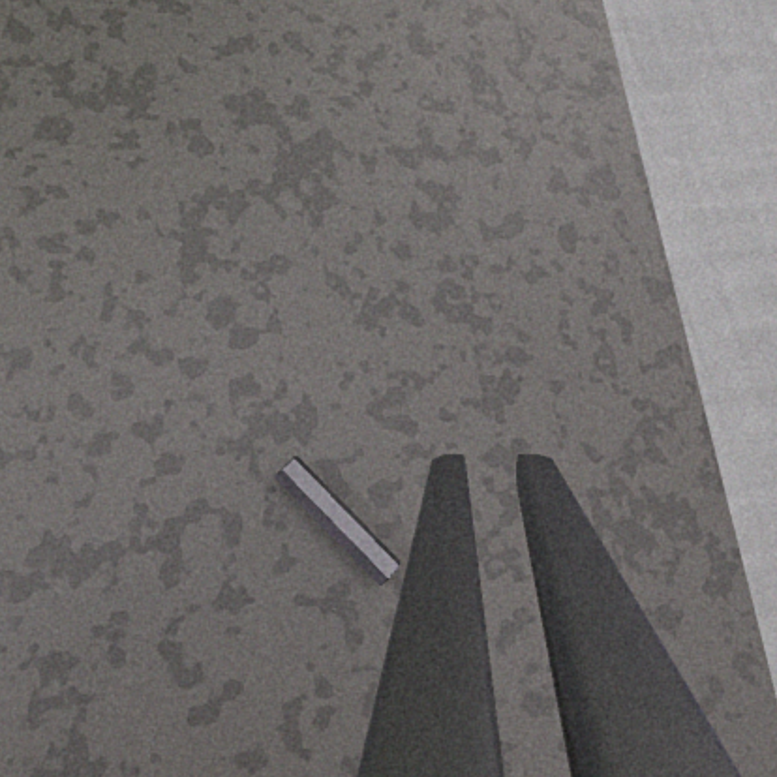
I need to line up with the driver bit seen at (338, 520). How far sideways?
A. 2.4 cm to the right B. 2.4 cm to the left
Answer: B
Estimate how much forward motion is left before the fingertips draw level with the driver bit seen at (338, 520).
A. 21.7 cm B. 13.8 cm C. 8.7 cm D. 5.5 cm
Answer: D
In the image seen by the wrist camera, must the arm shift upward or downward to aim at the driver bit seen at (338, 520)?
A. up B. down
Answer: B
